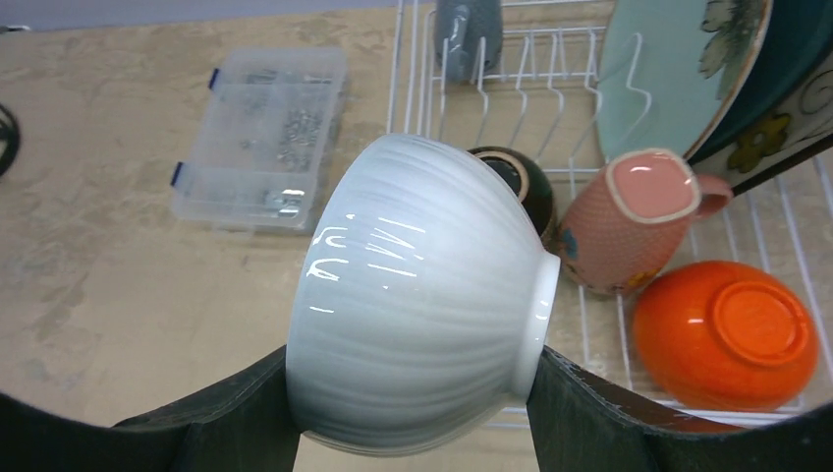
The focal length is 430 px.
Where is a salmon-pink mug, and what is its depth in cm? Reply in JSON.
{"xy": [635, 210], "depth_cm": 24.7}
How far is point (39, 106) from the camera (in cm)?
53.4
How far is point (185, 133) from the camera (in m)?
0.49
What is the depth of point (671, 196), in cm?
24.6
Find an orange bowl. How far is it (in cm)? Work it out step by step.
Location: (724, 331)
Opposite edges: (725, 262), (725, 409)
Span in the image = 409 - 262 = 147 px
Physical span: about 9.5 cm
Distance = focal length * physical span / span in the image = 430 * 9.5 / 147 = 27.8 cm
